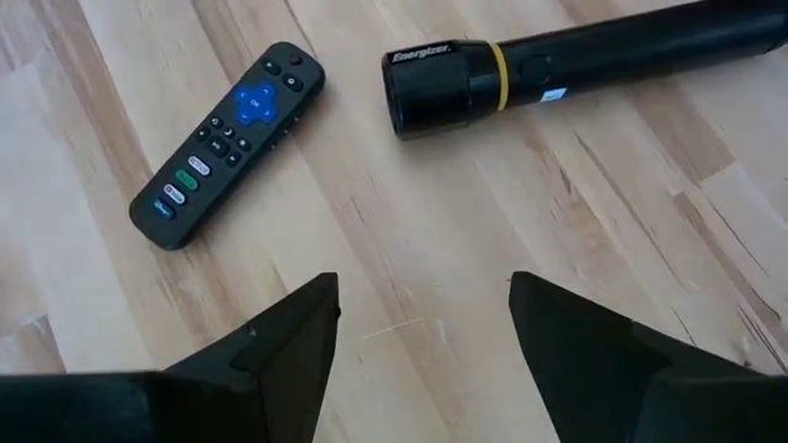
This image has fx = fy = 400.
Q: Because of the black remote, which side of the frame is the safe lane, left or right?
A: right
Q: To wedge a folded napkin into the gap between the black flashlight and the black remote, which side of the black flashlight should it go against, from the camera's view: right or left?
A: left
